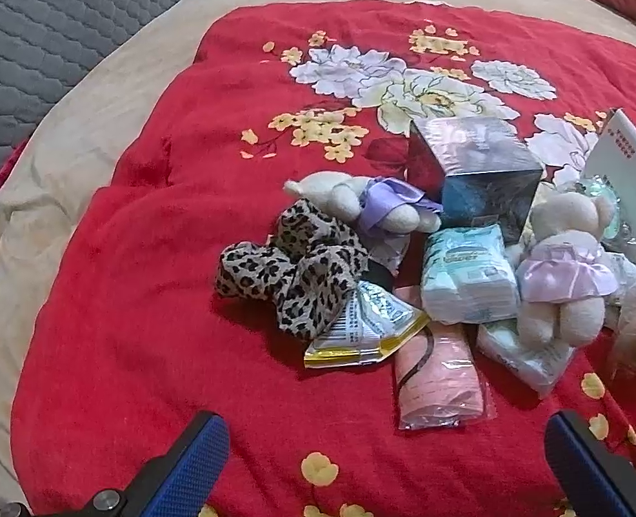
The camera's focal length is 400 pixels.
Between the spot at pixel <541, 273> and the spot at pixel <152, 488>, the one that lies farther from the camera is the spot at pixel <541, 273>.
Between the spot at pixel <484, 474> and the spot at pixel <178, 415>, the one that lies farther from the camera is the spot at pixel <178, 415>.
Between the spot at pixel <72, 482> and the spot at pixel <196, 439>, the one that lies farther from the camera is the spot at pixel <72, 482>.
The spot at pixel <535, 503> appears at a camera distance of 16.5 cm.
